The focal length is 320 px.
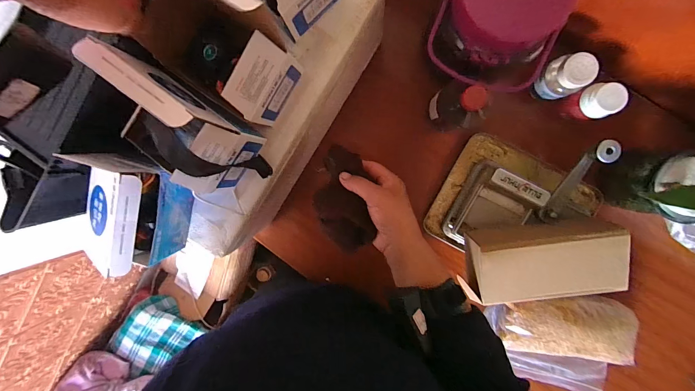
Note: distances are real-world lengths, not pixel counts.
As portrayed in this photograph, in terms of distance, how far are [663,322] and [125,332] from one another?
51.06 inches

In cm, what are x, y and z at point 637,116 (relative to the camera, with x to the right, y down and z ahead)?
(49.9, -13.6, 54.9)

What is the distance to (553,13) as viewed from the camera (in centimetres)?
33.1

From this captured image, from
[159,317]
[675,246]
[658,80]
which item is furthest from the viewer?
[159,317]

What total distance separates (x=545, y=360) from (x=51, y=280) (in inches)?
37.63

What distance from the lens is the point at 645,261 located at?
0.607m

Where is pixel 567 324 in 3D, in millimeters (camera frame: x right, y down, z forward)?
(363, 213, 525)

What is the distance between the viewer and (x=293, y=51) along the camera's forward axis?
0.372m

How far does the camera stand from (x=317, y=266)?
0.623m

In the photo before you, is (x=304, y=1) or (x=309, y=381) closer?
(x=304, y=1)

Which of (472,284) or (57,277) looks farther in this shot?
(57,277)

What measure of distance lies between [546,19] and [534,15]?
0.013m

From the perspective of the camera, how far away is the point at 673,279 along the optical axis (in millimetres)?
597

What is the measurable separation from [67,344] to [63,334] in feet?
0.243

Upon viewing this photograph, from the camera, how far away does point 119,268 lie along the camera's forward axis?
12.64 inches

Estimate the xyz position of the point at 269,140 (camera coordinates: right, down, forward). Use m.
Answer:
(-0.095, -0.067, 0.390)

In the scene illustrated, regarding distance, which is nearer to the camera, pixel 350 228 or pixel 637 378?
pixel 350 228

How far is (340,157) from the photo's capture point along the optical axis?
1.314ft

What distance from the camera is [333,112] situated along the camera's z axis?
528 millimetres

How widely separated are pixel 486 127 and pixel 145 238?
2.081ft

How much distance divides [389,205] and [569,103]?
35.7 cm

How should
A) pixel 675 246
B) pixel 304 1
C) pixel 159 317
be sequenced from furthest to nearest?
pixel 159 317
pixel 675 246
pixel 304 1

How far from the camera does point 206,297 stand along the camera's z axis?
0.941 meters
